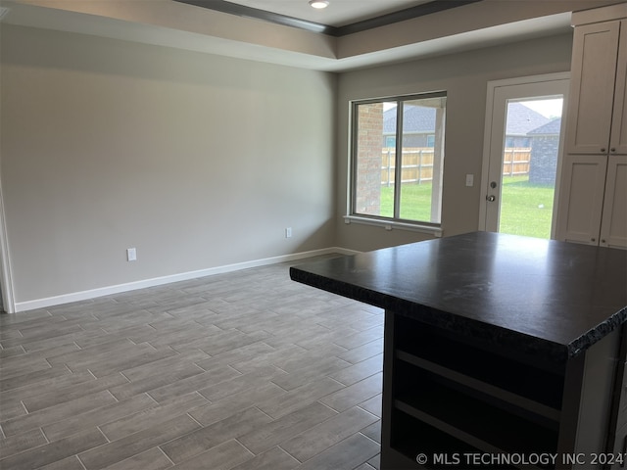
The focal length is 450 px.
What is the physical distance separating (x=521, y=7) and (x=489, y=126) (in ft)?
3.95

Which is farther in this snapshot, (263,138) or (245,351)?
(263,138)

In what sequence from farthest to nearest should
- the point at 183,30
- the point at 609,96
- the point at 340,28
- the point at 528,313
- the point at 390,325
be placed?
the point at 340,28 → the point at 183,30 → the point at 609,96 → the point at 390,325 → the point at 528,313

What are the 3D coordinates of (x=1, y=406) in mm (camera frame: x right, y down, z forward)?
(-1714, 944, 2480)

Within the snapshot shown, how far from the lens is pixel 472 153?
15.4 feet

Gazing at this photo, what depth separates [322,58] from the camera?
4.96m

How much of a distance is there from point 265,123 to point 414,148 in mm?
1811

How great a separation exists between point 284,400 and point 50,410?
1266mm

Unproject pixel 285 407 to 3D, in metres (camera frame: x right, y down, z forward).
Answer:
(-0.15, 0.95, 2.47)

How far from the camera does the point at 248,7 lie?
416 centimetres

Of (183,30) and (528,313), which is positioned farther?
(183,30)

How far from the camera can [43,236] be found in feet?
13.2

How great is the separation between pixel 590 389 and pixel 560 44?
3674mm

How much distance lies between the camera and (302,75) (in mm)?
5633

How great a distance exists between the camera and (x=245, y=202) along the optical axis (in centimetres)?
538

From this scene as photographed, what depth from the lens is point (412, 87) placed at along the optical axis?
203 inches

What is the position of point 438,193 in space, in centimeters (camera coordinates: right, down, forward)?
(145, -48, 523)

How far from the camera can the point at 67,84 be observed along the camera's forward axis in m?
3.97

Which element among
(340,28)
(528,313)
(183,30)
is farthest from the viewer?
(340,28)

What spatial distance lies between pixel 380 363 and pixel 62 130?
3366 millimetres

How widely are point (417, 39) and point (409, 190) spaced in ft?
6.10

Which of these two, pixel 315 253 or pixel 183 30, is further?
pixel 315 253

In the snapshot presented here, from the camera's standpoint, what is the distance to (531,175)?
14.0 ft
